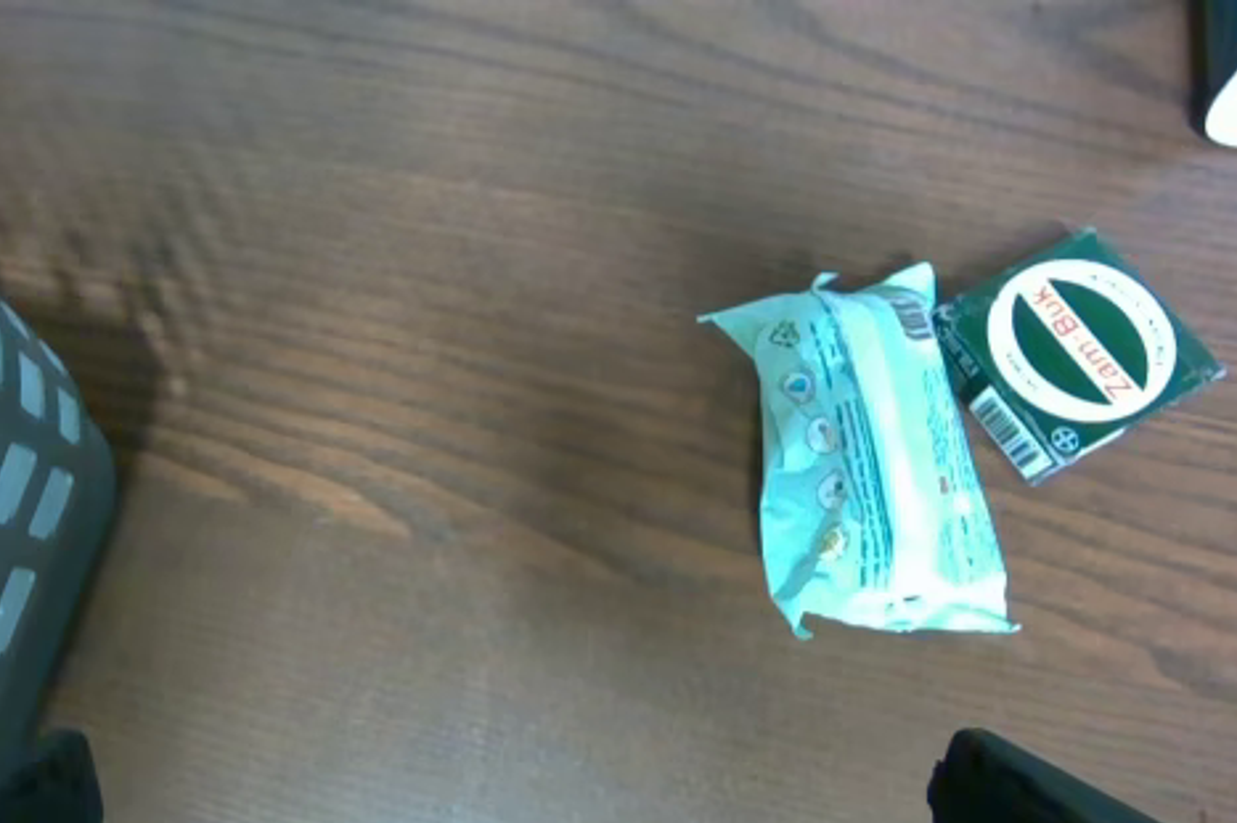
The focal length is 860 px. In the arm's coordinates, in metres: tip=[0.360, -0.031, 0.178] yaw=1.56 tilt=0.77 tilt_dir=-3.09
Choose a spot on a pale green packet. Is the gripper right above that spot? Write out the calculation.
Pale green packet: pixel (883, 559)
Spot straight below the gripper: (541, 765)
Error right in the picture: about 0.099 m
Error up in the picture: about 0.057 m
Picture right, in the arm's axes = (cos(yaw), sin(yaw)) = (cos(1.56), sin(1.56)) = (0.011, 1.000)
Picture up, in the arm's axes = (-sin(yaw), cos(yaw)) = (-1.000, 0.011)
Move = error right * picture right + error up * picture up = 0.099 * (0.011, 1.000) + 0.057 * (-1.000, 0.011) = (-0.056, 0.100) m
New position = tip + move = (0.360, -0.031) + (-0.056, 0.100) = (0.304, 0.069) m
Distance to move = sqrt((-0.056)^2 + 0.100^2) = 0.115 m
Lined up (within 0.02 m)? 0.115 >= 0.02, so no
